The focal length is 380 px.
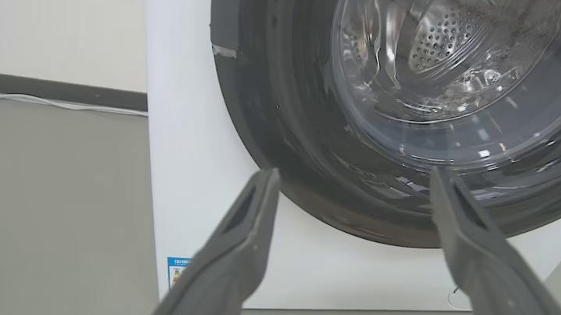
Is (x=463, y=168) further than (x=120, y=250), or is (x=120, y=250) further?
(x=120, y=250)

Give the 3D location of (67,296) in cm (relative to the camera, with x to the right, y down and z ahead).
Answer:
(-28.4, 18.8, 58.7)

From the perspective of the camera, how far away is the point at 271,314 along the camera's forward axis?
57.4 centimetres

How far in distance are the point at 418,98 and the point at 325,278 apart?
276 millimetres

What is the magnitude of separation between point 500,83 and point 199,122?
32.8cm

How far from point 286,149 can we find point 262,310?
31.1 centimetres

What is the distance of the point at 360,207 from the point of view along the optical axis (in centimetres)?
40.5

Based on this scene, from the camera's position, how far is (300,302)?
55.3cm

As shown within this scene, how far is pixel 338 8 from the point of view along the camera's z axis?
0.309m

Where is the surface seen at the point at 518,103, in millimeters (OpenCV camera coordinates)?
(277, -62, 394)

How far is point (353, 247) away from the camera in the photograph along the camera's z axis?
0.483 meters

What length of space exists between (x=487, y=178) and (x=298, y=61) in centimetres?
26.6

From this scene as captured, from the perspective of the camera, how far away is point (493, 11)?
0.336m

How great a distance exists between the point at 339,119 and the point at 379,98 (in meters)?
0.054

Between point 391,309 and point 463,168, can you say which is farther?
point 391,309

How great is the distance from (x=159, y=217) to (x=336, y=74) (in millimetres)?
251

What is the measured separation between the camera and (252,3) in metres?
0.282

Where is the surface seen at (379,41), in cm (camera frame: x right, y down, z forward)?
(9.6, -11.5, 35.4)

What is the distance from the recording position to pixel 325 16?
1.008 ft

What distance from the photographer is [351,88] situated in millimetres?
366

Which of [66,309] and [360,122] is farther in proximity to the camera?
[66,309]
